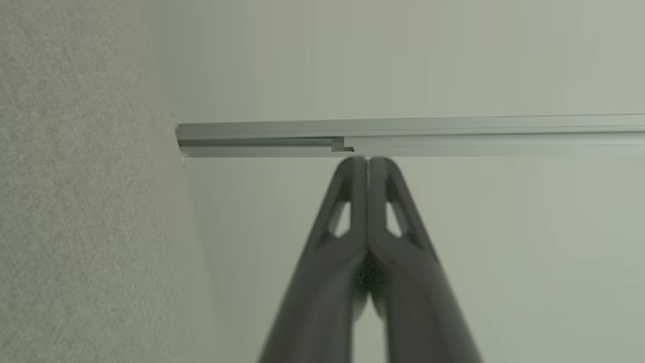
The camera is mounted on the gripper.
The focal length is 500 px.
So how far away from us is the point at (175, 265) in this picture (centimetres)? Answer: Around 39.0 centimetres
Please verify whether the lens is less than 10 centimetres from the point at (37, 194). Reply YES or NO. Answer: NO
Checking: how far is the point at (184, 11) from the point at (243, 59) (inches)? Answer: Around 3.8 inches
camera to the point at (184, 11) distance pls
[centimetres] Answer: Around 65.8 centimetres
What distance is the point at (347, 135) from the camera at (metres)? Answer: Around 0.740 metres
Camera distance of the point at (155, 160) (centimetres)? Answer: Around 36.1 centimetres
